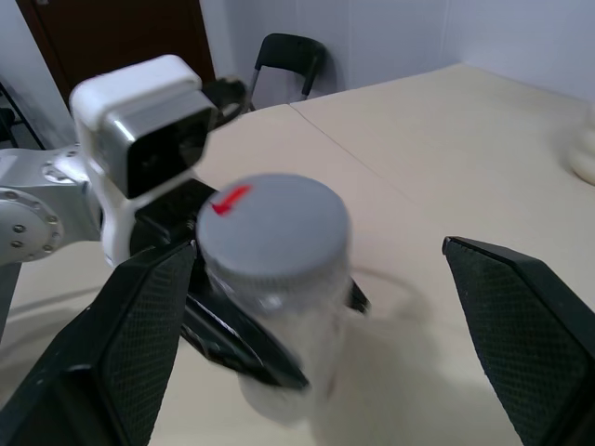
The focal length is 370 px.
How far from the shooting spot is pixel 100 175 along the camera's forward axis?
151 mm

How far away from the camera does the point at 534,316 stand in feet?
0.220

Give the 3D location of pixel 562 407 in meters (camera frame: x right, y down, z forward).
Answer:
(0.045, 0.031, 0.060)

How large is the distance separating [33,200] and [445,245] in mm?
212

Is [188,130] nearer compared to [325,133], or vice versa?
[188,130]

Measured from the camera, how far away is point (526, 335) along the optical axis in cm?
6.9

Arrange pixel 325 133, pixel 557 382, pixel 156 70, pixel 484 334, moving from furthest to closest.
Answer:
pixel 325 133 → pixel 156 70 → pixel 484 334 → pixel 557 382

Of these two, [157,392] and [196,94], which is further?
[196,94]

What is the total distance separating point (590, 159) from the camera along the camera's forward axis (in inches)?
15.93

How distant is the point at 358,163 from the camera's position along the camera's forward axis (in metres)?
0.484

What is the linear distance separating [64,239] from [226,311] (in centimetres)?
16.2

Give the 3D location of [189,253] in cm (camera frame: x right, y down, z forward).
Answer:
(-2.7, 0.8, 9.9)

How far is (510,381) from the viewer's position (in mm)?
72

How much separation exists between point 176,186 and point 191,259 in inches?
3.11

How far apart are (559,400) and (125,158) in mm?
133

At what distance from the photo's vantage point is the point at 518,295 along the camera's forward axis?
2.82 inches

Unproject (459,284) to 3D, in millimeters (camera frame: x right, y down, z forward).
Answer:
(44, 16, 95)

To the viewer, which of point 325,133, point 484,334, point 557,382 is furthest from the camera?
point 325,133

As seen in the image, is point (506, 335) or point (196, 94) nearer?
point (506, 335)

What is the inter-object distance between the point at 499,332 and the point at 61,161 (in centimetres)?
23.0

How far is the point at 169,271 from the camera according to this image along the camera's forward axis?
0.278 feet

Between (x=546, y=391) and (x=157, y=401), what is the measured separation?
0.074m

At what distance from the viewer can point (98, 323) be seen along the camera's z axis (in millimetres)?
62
